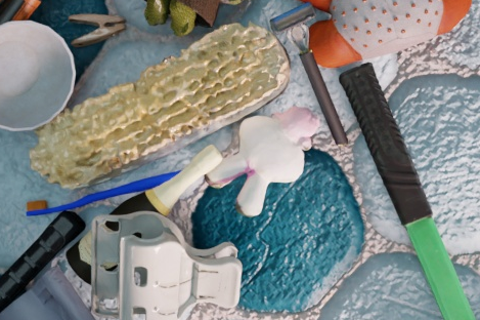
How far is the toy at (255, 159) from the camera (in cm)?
91.5
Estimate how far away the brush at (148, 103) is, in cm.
92.6
